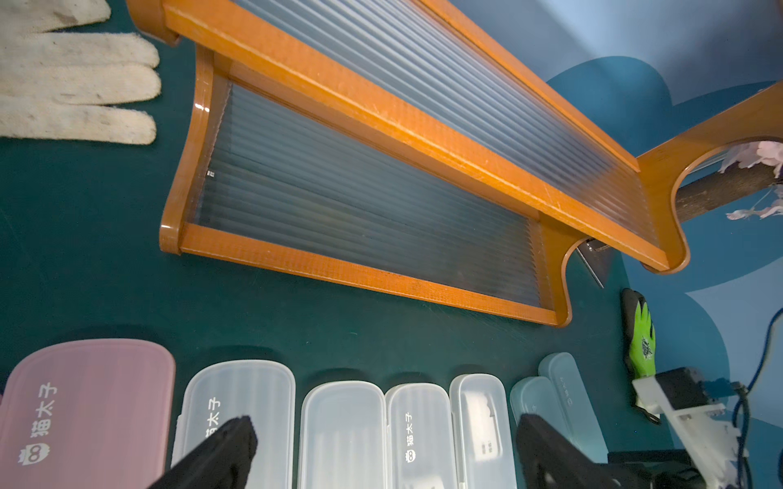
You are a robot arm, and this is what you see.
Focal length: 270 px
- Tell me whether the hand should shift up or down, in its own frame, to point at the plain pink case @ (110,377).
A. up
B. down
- B
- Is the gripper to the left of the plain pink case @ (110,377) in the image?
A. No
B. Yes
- A
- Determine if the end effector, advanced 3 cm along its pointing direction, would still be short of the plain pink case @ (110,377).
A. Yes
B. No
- A
